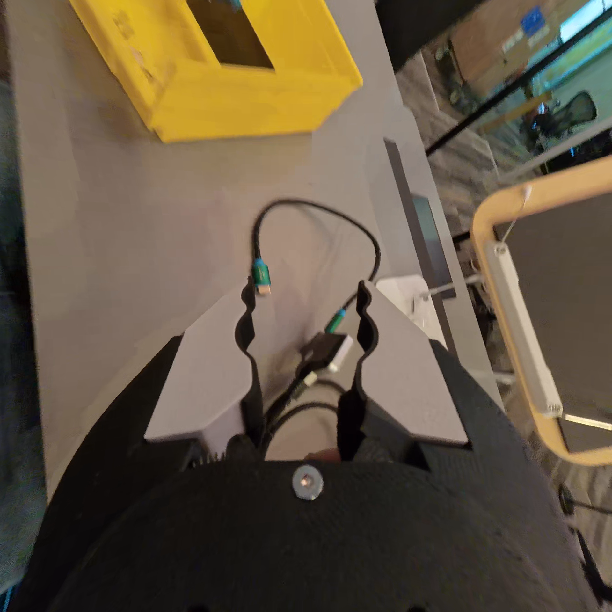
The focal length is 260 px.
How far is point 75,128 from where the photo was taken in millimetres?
248

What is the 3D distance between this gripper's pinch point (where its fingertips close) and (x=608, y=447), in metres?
0.41

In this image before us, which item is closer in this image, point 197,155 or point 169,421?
point 169,421

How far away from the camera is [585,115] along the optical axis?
168.33 inches

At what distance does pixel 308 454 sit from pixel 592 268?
401 millimetres

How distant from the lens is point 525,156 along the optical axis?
15.207 feet

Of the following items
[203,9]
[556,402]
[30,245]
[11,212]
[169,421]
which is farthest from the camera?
[203,9]

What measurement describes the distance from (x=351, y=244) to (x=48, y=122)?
37.8 cm

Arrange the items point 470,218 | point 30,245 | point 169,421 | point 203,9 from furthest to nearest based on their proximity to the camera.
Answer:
1. point 470,218
2. point 203,9
3. point 30,245
4. point 169,421

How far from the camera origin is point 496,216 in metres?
0.33

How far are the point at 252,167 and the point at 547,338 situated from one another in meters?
0.43

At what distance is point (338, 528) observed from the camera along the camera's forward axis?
0.04m

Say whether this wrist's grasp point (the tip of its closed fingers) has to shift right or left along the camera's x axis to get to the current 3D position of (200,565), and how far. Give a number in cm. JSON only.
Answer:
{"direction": "left", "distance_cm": 1.7}

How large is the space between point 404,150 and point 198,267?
0.60m

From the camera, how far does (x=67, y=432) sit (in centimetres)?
19.8

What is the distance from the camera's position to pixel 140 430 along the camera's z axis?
62 mm

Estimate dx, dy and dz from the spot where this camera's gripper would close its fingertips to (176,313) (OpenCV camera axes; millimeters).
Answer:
(-132, 23, 108)

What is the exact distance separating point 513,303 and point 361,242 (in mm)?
235

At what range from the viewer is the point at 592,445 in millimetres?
297

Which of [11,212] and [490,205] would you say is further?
[490,205]

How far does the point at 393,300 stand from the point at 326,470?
438 mm

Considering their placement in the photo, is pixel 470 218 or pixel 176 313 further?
pixel 470 218

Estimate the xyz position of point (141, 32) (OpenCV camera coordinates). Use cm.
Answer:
(-19.7, -32.6, 30.7)

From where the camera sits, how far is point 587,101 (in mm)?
4147

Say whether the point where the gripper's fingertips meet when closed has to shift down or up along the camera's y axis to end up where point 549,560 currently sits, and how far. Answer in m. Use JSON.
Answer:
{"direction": "down", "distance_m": 0.058}

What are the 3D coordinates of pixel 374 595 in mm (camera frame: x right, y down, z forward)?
(10, 42, 38)

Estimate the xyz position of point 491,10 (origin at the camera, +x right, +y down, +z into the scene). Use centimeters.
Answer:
(183.3, -292.6, 254.4)
